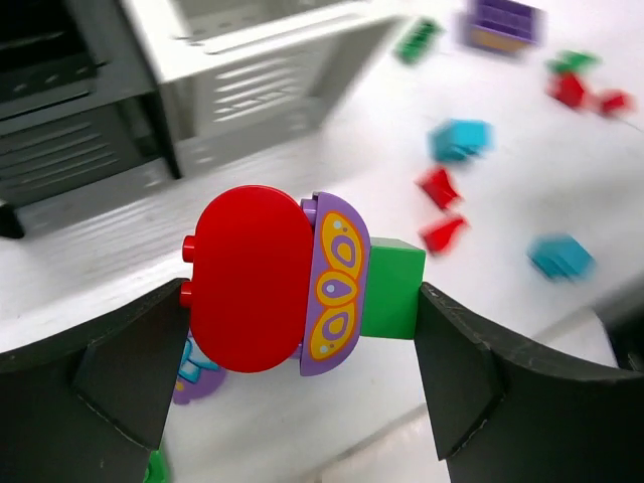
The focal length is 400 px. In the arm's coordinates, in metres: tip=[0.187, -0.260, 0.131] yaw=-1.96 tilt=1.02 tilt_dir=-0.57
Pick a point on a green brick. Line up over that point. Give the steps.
Green brick: pixel (396, 264)
Spot straight below the gripper: (300, 289)
Error right in the image: about 0.028 m
Error up in the image: about 0.009 m
Image right, in the arm's axes = (cos(yaw), sin(yaw)) = (cos(-1.96), sin(-1.96)) = (-0.379, -0.925)
Image up, in the arm's axes = (-sin(yaw), cos(yaw)) = (0.925, -0.379)
Move = error right * image right + error up * image up = 0.028 * (-0.379, -0.925) + 0.009 * (0.925, -0.379) = (-0.002, -0.029) m
Goal = tip + move = (0.187, -0.260) + (-0.002, -0.029) = (0.185, -0.289) m
Length of the move = sqrt((-0.002)^2 + (-0.029)^2) = 0.029 m
Already lined up (within 0.02 m)? 0.029 >= 0.02, so no
